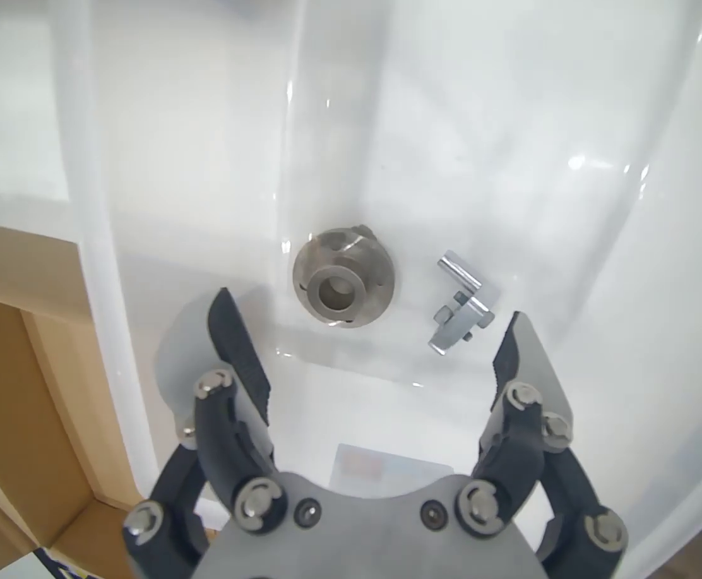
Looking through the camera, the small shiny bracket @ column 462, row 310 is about 0.145 m away.
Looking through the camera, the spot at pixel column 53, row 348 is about 0.225 m away.
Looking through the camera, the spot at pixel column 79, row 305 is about 0.136 m away.
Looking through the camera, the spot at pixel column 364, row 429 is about 0.206 m away.
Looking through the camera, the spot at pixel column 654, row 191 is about 0.127 m away.
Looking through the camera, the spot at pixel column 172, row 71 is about 0.140 m away.
